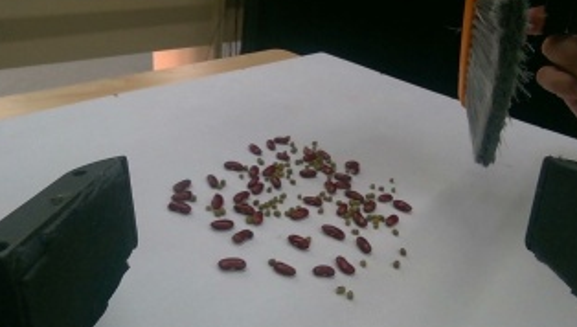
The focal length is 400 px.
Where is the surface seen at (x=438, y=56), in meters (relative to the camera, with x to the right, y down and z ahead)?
(0.343, -0.247, 0.913)

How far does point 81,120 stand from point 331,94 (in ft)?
1.021

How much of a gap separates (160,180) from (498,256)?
268 millimetres

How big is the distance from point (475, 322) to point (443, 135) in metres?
0.283

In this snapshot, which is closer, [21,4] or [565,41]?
[565,41]

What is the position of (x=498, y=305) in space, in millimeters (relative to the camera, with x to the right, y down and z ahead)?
(134, 91, 253)

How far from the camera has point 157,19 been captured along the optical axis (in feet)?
5.187

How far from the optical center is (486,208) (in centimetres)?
35.0

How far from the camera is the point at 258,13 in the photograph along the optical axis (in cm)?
151.4

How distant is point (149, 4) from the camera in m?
1.538

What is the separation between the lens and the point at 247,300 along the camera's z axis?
0.233 metres

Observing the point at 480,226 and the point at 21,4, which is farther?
the point at 21,4

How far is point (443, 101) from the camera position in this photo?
58.6 cm

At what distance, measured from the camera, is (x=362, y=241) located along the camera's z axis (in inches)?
11.14

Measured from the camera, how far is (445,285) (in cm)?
26.3

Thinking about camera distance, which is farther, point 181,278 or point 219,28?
point 219,28

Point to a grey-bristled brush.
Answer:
[493,72]

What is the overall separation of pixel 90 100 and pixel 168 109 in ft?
0.277
